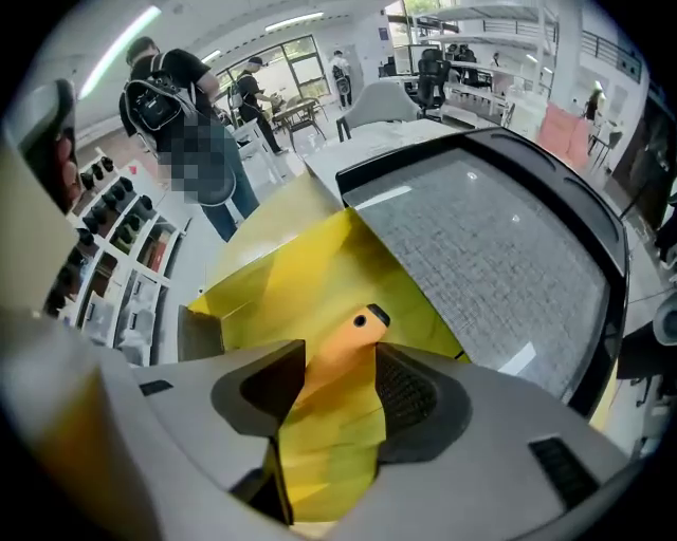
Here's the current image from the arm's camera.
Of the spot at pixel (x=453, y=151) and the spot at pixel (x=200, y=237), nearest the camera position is the spot at pixel (x=453, y=151).
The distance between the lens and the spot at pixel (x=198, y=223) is two hundred fourteen centimetres.
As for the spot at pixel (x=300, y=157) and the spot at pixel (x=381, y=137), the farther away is the spot at pixel (x=300, y=157).
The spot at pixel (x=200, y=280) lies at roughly one hundred forty-nine centimetres from the camera.
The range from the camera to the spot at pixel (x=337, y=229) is fifteen centimetres.
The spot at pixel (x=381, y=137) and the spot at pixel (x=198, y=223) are three hundred sixteen centimetres apart.
